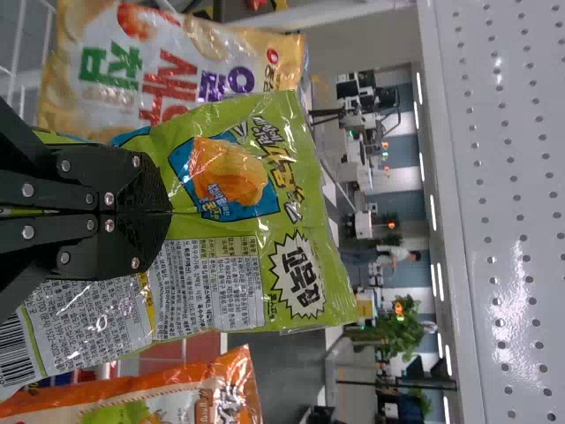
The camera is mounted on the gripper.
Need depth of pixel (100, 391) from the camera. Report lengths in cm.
27 centimeters
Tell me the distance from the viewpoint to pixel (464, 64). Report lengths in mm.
306 millimeters
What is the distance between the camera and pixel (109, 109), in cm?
31 centimeters
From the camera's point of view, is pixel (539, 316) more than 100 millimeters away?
yes
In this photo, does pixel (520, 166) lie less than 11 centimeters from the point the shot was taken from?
no
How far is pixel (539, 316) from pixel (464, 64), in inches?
9 inches
